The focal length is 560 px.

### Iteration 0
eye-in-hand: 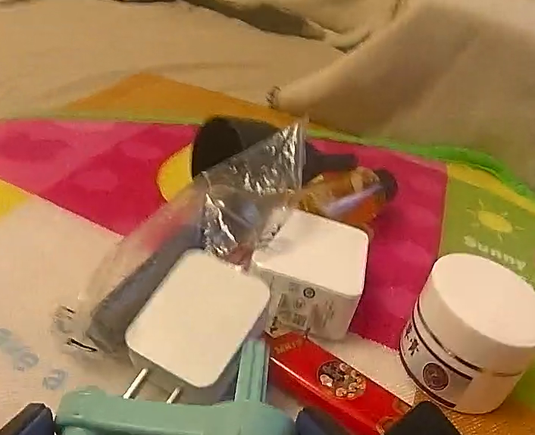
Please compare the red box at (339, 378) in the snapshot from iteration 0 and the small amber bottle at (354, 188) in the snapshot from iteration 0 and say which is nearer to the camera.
The red box is nearer the lens.

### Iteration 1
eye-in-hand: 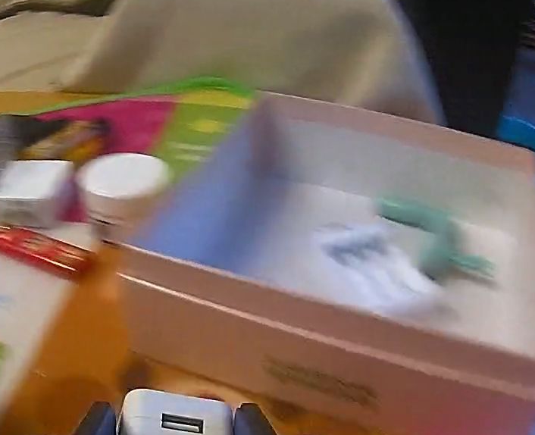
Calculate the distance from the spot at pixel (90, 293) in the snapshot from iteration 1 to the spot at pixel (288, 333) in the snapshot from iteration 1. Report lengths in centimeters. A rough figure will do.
roughly 14 cm
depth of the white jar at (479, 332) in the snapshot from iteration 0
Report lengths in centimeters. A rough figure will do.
The depth is 19 cm.
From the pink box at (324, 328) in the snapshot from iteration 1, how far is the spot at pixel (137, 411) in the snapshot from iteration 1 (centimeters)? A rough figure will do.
About 11 cm apart.
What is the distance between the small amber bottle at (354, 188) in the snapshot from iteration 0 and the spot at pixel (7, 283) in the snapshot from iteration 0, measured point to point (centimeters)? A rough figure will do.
Looks like 17 cm.
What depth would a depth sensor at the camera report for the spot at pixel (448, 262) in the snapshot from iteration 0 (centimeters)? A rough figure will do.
The camera is 22 cm from the spot at pixel (448, 262) in the snapshot from iteration 0.
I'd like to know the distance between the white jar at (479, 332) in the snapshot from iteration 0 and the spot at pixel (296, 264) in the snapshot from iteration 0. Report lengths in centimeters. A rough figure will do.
Approximately 7 cm.
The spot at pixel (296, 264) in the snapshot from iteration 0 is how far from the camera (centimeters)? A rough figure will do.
The camera is 22 cm from the spot at pixel (296, 264) in the snapshot from iteration 0.
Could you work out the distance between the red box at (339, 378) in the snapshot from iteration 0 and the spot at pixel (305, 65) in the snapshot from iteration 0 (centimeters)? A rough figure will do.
The distance is about 65 cm.
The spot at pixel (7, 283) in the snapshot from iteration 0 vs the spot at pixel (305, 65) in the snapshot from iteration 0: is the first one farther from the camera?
nope
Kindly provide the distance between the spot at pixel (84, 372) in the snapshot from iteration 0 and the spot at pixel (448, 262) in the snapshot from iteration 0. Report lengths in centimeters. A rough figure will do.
Around 14 cm.
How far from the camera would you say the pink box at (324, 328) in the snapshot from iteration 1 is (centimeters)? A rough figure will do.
The pink box at (324, 328) in the snapshot from iteration 1 sits about 22 cm away.
